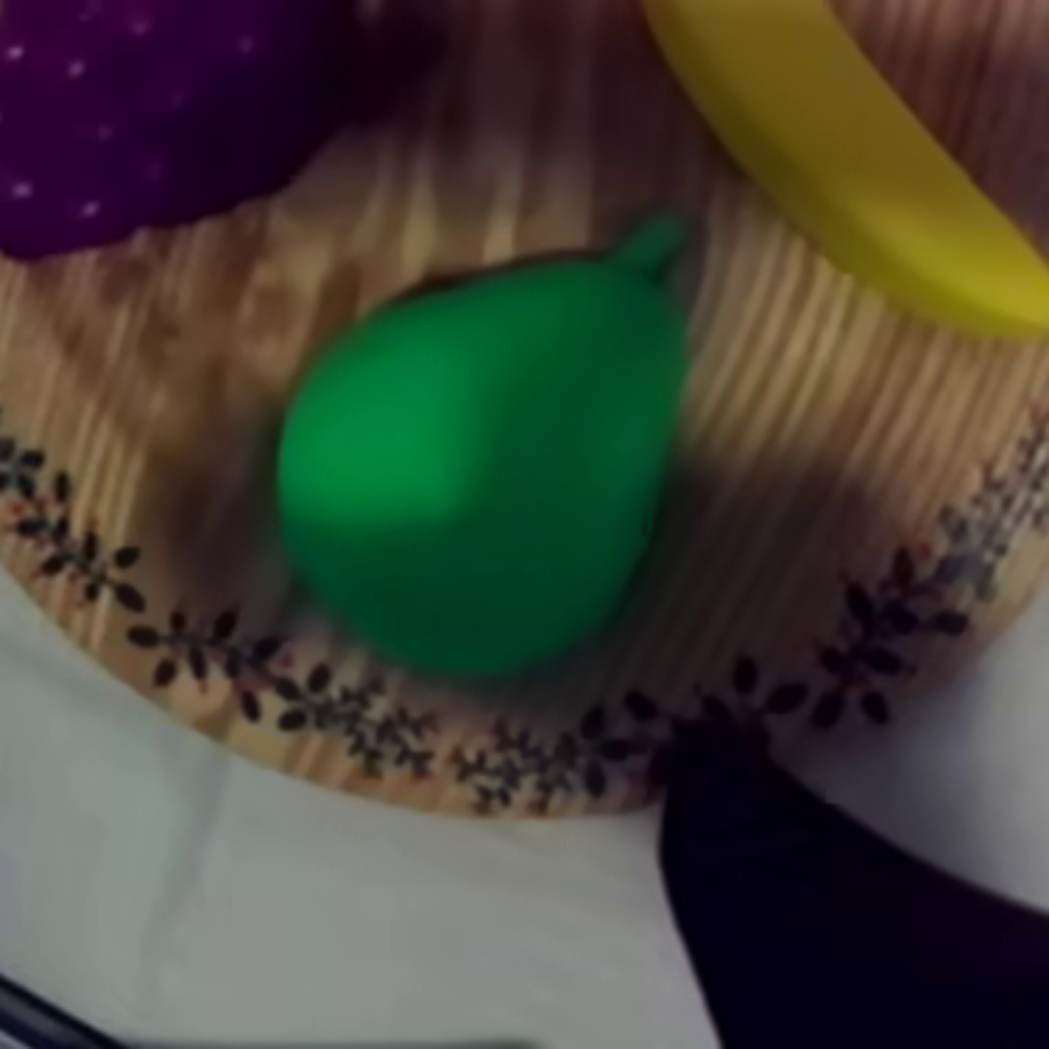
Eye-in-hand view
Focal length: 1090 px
true width of the pear: 3 inches
